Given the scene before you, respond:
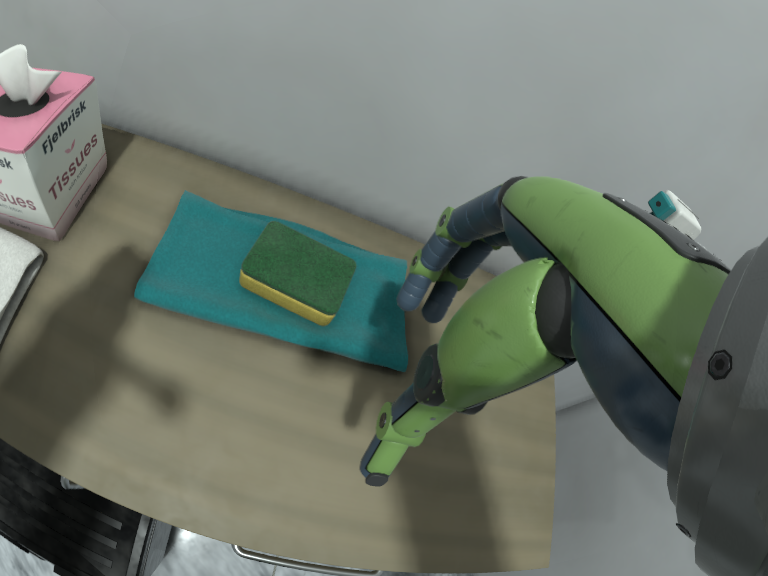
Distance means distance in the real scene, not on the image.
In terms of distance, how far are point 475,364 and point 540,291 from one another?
0.026 meters

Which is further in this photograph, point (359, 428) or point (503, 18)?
point (359, 428)

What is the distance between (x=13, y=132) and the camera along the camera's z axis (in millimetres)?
177

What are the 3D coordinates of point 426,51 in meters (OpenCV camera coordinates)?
(0.036, -0.199, 0.271)

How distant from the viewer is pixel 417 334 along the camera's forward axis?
0.397 m

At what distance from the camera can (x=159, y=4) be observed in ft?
0.779

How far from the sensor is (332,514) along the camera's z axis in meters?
0.274

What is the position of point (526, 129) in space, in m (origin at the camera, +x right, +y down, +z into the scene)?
(0.135, -0.150, 0.315)

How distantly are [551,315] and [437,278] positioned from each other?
12.7cm

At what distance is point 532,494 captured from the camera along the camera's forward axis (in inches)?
13.93

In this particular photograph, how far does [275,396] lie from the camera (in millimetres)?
306

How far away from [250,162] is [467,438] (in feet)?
1.275

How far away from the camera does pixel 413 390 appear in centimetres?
12.7

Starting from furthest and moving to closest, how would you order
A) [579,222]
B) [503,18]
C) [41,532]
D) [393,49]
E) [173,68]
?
1. [41,532]
2. [173,68]
3. [393,49]
4. [503,18]
5. [579,222]

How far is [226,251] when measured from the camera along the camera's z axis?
0.342 m

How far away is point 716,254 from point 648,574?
62.7 cm

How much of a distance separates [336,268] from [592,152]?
27.9 cm

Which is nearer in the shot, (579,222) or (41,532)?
(579,222)

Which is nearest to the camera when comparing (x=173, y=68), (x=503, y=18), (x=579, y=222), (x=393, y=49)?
(x=579, y=222)

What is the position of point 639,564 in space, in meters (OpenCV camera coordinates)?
(0.522, 0.565, 0.487)

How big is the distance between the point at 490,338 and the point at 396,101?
295 mm

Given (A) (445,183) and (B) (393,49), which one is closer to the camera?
(B) (393,49)

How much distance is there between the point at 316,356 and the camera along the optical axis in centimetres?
34.0
